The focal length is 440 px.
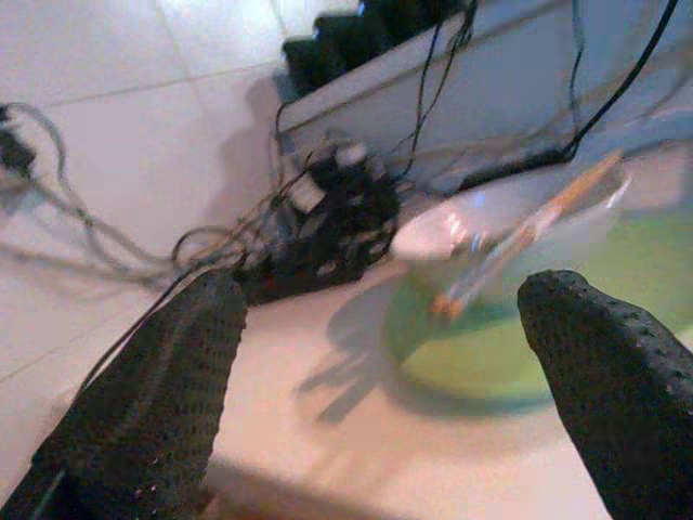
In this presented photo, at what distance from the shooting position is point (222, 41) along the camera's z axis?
78.8 cm

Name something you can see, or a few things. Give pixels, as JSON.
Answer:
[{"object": "bowl", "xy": [508, 232]}]

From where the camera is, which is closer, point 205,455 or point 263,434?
point 205,455

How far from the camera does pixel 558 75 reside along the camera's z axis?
0.533 metres

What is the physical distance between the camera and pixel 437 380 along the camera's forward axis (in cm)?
25.8

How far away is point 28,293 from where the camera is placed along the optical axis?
0.523m

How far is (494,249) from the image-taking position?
226 mm

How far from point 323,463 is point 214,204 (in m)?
0.567

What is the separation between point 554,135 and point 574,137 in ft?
0.079

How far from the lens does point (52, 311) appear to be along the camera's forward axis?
540 millimetres

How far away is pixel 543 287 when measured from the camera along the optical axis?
9.2 cm

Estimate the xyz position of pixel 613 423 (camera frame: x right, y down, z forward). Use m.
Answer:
(0.042, 0.026, 0.068)

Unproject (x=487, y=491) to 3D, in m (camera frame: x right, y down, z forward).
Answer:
(0.063, 0.105, 0.195)

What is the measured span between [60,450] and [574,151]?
24.30 inches

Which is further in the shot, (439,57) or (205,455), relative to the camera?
(439,57)

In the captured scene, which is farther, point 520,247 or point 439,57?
point 439,57

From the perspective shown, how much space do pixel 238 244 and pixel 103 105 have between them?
0.283m

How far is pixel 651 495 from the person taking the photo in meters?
0.060
